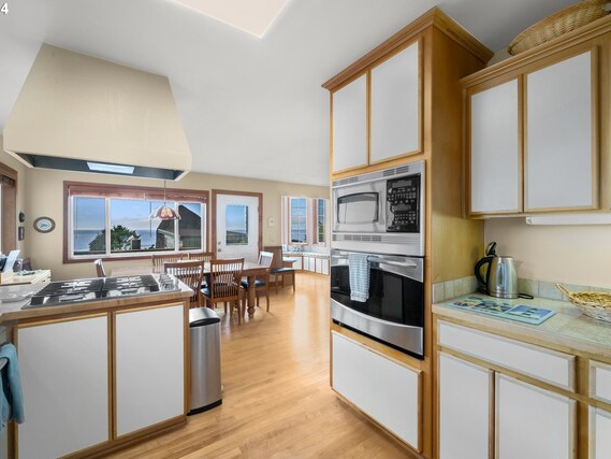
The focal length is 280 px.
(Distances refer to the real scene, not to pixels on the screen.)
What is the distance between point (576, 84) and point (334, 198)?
1.44 meters

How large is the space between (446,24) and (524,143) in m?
0.80

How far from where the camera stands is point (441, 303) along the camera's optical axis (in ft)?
5.18

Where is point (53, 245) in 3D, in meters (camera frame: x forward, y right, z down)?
(4.36, -4.04, 0.26)

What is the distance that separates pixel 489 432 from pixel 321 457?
915 millimetres

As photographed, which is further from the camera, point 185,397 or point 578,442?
point 185,397

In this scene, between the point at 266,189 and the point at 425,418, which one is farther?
the point at 266,189

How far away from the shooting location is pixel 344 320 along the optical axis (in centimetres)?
205

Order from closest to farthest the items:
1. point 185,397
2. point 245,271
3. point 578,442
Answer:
1. point 578,442
2. point 185,397
3. point 245,271

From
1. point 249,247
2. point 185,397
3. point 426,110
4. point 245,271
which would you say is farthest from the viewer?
point 249,247

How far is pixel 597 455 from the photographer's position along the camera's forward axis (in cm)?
107

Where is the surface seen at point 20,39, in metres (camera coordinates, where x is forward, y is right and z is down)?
(1.65, -1.73, -1.16)

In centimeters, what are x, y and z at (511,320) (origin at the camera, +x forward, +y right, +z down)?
(130, 97, 43)

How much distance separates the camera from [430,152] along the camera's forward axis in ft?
5.05

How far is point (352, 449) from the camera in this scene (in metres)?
1.68

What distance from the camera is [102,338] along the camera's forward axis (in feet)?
5.29

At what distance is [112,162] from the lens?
5.98ft

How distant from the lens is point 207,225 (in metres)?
5.75

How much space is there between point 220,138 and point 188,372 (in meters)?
2.77

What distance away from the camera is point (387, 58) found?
176 cm

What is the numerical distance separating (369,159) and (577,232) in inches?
50.1

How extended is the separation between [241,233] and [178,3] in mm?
4984

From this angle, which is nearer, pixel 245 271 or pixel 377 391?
pixel 377 391
